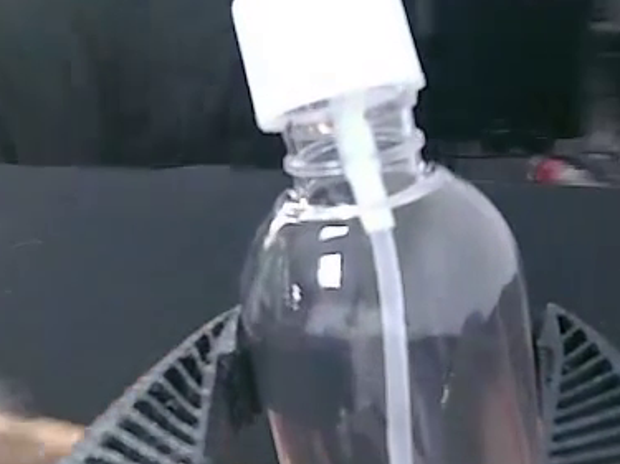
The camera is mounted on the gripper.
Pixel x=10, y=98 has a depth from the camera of 742 millimetres.
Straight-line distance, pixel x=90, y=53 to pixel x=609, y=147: 1188 millimetres.
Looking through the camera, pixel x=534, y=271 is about 326 millimetres away.
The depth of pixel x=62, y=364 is 321 millimetres.
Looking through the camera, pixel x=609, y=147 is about 1529 millimetres away.
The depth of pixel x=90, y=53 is 662 millimetres.
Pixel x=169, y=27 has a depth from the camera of 612 millimetres.
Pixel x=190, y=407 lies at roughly 109 millimetres from the camera.
